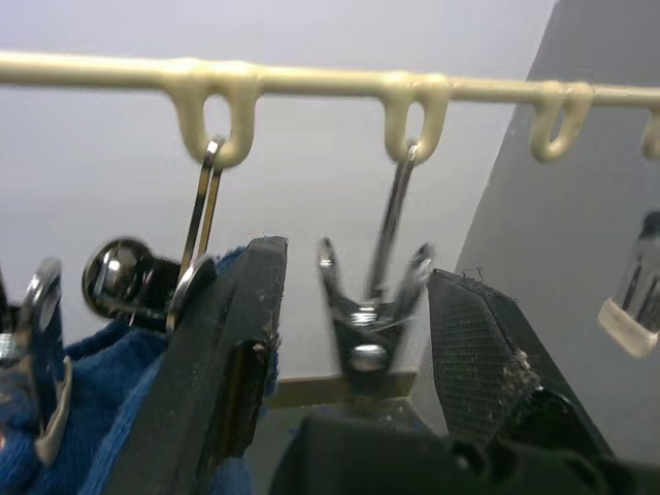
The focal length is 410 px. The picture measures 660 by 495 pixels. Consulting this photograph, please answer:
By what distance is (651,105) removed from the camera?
0.462ft

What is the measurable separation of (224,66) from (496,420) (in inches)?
3.83

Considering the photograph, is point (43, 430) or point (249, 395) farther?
point (43, 430)

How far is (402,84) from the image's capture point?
111mm

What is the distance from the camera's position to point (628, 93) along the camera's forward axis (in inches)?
5.22

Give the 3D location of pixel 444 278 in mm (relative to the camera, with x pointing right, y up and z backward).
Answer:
(28, -7, -99)

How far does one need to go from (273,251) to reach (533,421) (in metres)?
0.057

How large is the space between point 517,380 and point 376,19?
0.577 metres

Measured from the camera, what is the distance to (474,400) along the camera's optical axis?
0.074 meters

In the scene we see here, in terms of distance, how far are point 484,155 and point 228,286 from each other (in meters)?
0.700

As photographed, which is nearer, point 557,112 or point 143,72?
point 143,72

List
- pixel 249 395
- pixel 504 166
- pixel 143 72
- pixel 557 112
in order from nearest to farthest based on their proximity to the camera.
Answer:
pixel 249 395
pixel 143 72
pixel 557 112
pixel 504 166

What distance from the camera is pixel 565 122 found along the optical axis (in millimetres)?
135

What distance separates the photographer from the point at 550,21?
22.69 inches

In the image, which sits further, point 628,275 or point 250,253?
point 628,275

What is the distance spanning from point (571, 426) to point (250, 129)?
9.7cm

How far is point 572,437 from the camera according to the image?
0.061 meters

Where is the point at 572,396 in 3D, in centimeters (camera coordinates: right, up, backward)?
(3.8, -2.3, -6.3)

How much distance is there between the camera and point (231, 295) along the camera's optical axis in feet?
0.242

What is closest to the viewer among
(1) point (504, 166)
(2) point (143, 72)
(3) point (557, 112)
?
(2) point (143, 72)

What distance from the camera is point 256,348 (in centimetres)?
6.4

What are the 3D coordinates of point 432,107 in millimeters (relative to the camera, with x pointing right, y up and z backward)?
(30, 41, -118)
